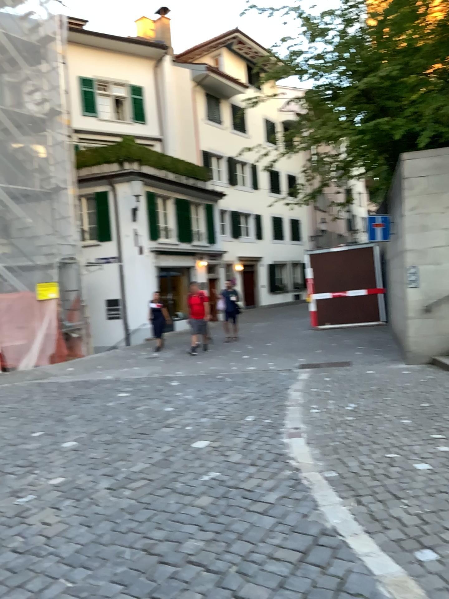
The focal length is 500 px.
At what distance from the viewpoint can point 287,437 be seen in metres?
4.68

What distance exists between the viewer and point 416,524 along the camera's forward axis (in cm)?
283

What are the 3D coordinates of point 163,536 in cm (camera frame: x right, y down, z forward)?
(-35, 142, 293)

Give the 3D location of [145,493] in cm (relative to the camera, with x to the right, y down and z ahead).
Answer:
(-56, 143, 357)

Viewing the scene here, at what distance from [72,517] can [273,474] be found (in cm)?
147

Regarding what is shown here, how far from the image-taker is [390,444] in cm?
419

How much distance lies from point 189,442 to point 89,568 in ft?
7.03

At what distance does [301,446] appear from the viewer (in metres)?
4.39

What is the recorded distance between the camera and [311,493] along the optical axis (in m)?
3.40

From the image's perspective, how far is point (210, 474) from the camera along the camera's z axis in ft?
12.7

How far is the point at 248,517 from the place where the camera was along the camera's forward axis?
10.2 ft

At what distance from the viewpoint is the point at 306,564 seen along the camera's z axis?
8.39 feet

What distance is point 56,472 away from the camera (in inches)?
162

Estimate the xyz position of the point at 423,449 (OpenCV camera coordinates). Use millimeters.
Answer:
(1601, 1252, 4004)
